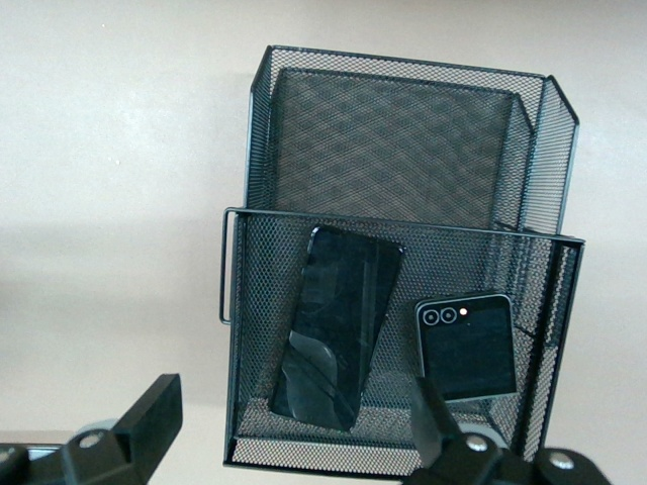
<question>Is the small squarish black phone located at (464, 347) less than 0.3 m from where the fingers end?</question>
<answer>yes</answer>
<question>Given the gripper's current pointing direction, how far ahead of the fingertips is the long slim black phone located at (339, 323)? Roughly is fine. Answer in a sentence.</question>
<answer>Looking down the gripper's axis, the fingertips are behind the long slim black phone located at (339, 323) by 0.15 m.</answer>
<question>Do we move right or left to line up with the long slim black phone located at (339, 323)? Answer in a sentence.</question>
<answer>To line up with the long slim black phone located at (339, 323), the gripper must shift right.</answer>
